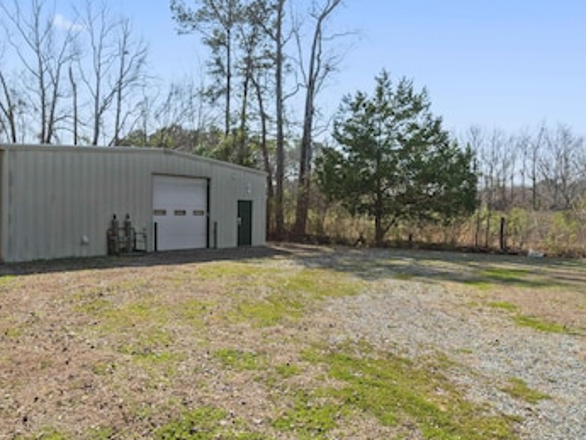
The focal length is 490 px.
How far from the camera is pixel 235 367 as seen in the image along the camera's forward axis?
410cm

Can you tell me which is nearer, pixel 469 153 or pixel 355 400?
pixel 355 400

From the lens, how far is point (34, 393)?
3.30 metres

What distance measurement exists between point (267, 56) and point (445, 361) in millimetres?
19773

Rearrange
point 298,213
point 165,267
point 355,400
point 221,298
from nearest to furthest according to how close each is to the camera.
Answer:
point 355,400 → point 221,298 → point 165,267 → point 298,213

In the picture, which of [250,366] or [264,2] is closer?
[250,366]

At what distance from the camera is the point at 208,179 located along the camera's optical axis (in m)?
14.1

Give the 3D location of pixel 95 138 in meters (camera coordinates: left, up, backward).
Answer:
(11.33, 4.69, -26.41)

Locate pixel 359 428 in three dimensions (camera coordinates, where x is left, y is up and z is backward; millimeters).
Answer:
(-390, -1302, -3152)

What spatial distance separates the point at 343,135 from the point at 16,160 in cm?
1145

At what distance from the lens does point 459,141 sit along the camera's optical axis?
18008 millimetres

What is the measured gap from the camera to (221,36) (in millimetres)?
22440

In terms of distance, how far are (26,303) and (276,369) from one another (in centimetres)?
392

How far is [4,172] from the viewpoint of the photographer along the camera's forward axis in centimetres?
955

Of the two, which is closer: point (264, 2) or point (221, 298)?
point (221, 298)

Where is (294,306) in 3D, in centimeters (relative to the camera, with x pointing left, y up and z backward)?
(2, -117, -671)

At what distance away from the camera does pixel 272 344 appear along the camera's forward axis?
4879 mm

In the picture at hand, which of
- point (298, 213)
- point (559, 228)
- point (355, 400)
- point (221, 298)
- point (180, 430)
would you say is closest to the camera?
point (180, 430)

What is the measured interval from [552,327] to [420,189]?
11.2 m

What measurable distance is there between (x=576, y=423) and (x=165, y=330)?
11.8 feet

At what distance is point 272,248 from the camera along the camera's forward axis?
50.9ft

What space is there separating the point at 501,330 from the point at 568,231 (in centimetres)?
1142

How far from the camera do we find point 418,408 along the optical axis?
3.57 m
